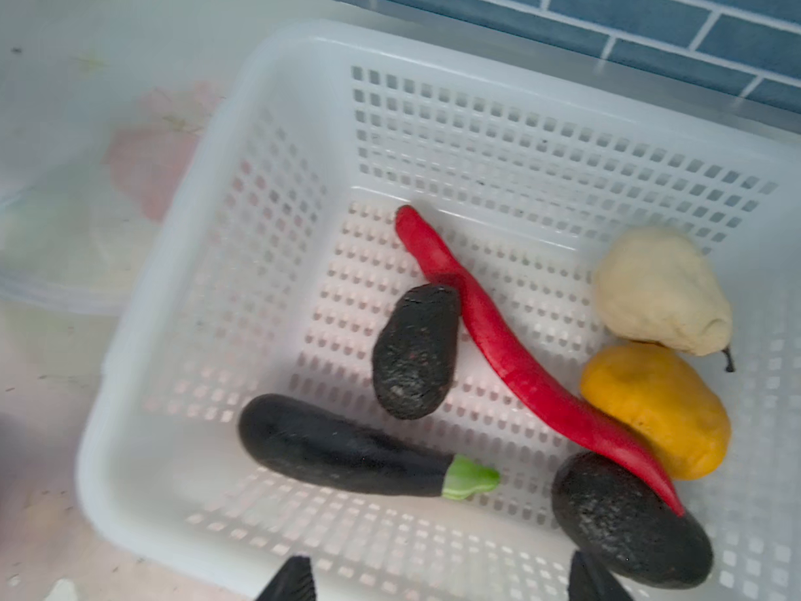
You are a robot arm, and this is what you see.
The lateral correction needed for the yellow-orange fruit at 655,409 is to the right.
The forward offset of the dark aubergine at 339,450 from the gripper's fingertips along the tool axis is 0.14 m.
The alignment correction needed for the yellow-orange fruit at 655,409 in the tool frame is 0.12 m to the right and 0.06 m down.
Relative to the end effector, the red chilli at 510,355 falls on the right.
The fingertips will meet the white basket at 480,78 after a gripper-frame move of 0.03 m to the right, 0.09 m up and 0.21 m forward.
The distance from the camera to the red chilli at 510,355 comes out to 0.27 m.
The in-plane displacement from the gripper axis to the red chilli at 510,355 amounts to 0.05 m to the right and 0.05 m down.
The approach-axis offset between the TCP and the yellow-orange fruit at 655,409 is 0.13 m.
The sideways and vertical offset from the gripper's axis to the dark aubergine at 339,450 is 0.05 m to the left and 0.09 m down.
